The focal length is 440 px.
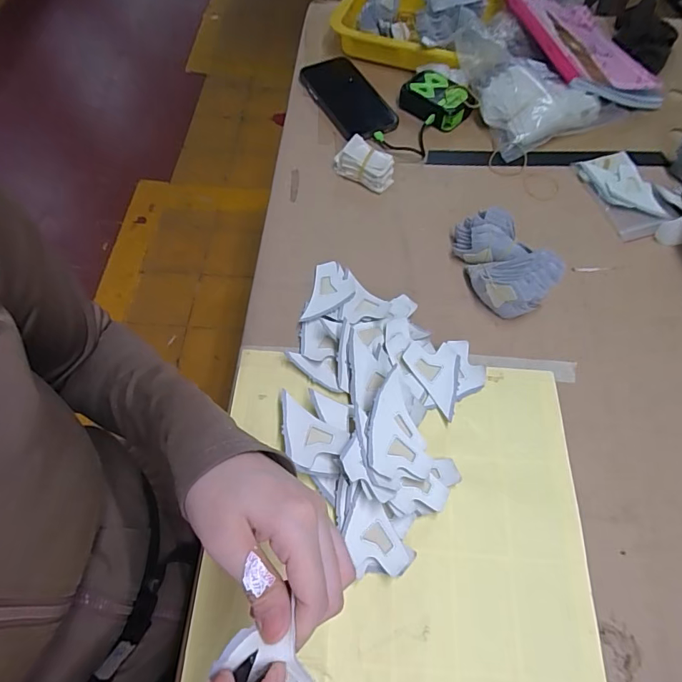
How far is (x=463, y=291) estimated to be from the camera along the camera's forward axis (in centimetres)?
48.8

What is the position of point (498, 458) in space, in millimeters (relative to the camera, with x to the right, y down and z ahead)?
(145, 110, 401)

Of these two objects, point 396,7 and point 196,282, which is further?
point 196,282

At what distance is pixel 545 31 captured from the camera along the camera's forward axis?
613mm

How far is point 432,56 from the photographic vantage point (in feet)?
2.067

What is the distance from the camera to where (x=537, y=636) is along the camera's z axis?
1.068 feet

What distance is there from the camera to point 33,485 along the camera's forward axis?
21.7 centimetres

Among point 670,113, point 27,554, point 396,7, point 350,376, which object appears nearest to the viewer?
point 27,554

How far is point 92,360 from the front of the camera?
34.4cm

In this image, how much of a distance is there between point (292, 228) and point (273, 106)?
1.338 metres

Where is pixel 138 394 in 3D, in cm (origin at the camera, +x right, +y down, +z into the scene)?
(-13.9, 3.8, 29.8)

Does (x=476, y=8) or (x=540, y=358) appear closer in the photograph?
(x=540, y=358)

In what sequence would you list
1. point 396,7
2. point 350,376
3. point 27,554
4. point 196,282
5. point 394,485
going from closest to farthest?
point 27,554
point 394,485
point 350,376
point 396,7
point 196,282

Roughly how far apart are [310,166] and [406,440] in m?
0.376

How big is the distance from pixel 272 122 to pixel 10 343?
5.363 ft

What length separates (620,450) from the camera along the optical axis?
0.404 meters

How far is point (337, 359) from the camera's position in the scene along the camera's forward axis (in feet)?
1.410

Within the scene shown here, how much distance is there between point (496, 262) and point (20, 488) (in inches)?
17.79

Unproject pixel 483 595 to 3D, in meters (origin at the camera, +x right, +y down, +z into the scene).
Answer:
(0.113, 0.203, 0.339)

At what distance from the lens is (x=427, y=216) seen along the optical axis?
549 mm

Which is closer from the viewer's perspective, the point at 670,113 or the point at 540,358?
the point at 540,358

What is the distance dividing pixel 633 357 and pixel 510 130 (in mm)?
321

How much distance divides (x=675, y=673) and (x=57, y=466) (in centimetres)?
44.6
